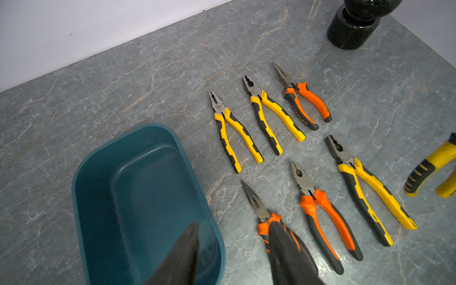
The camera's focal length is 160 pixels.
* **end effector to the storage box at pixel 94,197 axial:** 124 mm
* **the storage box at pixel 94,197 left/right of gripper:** left
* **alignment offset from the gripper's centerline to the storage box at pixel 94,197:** left by 213 mm, then down by 100 mm
